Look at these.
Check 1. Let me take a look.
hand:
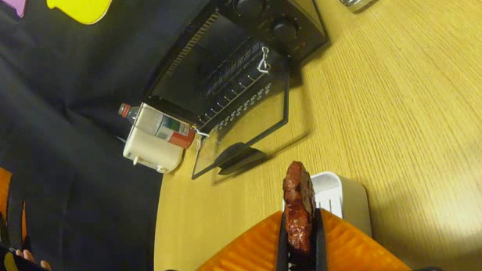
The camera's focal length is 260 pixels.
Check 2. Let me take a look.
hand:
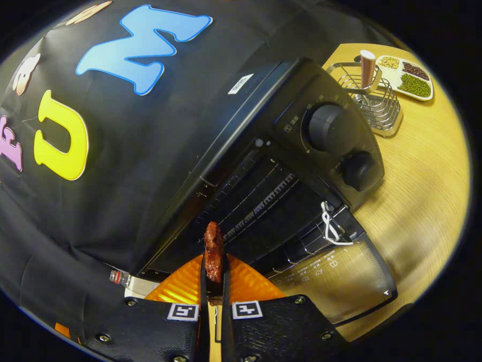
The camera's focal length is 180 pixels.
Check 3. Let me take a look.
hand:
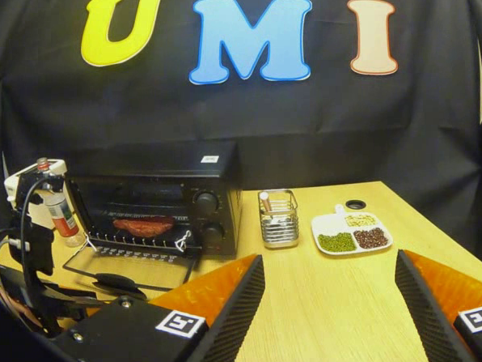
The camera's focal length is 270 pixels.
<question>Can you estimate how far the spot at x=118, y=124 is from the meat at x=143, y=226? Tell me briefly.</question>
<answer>Looks like 0.469 m.</answer>
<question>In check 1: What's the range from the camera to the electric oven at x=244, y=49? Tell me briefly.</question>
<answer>Estimated at 0.484 m.</answer>
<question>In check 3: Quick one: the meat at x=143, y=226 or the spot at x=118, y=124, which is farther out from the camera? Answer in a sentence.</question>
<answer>That's the spot at x=118, y=124.</answer>
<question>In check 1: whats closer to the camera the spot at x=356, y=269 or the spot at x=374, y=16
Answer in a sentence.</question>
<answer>The nearer one is the spot at x=356, y=269.</answer>
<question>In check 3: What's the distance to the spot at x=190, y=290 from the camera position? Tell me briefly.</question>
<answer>Maybe 0.116 m.</answer>
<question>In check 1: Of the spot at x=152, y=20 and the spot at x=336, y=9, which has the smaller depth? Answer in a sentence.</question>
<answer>That's the spot at x=336, y=9.</answer>
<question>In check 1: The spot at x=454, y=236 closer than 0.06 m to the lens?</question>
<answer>no</answer>
